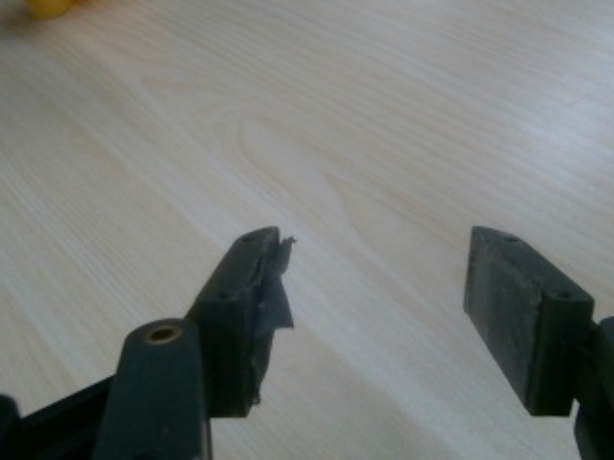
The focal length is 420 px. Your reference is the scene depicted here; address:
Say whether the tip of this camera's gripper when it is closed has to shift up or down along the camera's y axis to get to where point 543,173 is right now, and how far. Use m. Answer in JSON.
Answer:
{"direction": "up", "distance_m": 0.038}

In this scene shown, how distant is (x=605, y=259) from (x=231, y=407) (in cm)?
19.6

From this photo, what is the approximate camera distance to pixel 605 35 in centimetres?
29.1

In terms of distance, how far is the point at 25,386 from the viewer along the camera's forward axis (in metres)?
0.181

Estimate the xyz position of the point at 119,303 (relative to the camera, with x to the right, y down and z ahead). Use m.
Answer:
(-0.086, 0.034, 0.199)

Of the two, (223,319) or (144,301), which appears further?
(144,301)

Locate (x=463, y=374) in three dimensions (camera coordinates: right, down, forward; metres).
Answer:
(0.065, 0.060, 0.167)

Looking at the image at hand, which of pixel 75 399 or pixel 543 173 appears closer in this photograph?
pixel 75 399

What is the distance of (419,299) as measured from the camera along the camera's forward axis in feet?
0.614

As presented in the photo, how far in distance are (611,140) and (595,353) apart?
22.6cm

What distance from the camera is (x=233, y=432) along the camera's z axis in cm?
16.4

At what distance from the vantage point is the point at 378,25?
316 millimetres

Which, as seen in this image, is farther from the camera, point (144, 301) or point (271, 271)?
point (144, 301)

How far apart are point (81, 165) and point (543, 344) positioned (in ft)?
0.846

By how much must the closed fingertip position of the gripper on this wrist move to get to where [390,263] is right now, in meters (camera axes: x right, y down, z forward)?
(0.023, 0.010, 0.088)

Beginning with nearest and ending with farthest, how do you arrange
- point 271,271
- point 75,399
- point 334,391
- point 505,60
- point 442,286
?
point 75,399 → point 271,271 → point 334,391 → point 442,286 → point 505,60

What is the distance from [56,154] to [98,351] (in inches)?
5.35

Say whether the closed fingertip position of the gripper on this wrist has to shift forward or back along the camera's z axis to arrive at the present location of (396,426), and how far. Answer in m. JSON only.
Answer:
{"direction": "forward", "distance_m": 0.048}

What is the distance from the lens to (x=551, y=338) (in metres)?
0.069

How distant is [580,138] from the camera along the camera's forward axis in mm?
235

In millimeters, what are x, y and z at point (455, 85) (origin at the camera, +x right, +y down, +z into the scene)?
(99, -96, 270)

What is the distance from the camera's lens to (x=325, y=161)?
24.0 centimetres

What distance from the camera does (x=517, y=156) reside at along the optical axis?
0.758ft

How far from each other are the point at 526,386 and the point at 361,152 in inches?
7.21

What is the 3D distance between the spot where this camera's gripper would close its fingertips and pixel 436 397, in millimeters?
87

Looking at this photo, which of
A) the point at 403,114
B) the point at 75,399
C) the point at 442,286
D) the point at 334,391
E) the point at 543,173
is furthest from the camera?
the point at 403,114
